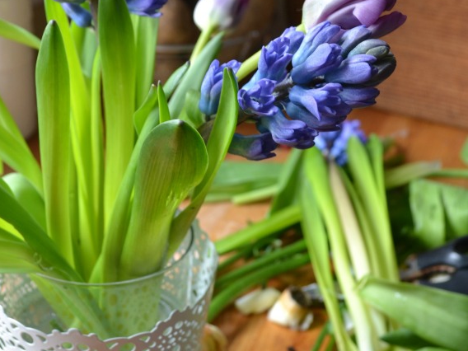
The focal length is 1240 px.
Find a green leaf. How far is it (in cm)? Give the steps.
Pixel: (54, 134)
Edge pixels: (49, 22), (67, 259)
Size in pixels = sqrt((67 - 49)^2 + (259 - 22)^2) = 238 px
Real size: about 14.1 cm
Distance from the camera = focal length * real size / size in pixels = 1240 * 14.1 / 238 = 73.5 cm
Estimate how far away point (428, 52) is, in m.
1.330
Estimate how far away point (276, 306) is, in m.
0.994
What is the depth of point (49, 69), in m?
0.711
